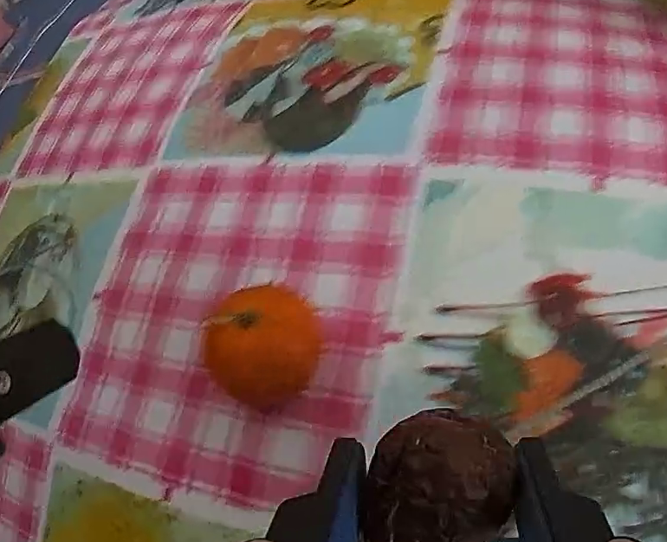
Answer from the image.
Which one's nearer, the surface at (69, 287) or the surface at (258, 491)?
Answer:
The surface at (258, 491)
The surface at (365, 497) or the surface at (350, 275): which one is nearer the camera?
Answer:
The surface at (365, 497)
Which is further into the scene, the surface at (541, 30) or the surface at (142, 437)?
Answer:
The surface at (541, 30)
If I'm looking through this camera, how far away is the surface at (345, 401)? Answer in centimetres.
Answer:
Approx. 16 centimeters
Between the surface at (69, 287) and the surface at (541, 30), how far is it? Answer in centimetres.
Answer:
Approx. 24 centimeters
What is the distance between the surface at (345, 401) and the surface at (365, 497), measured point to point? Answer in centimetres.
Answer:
Approx. 5 centimeters
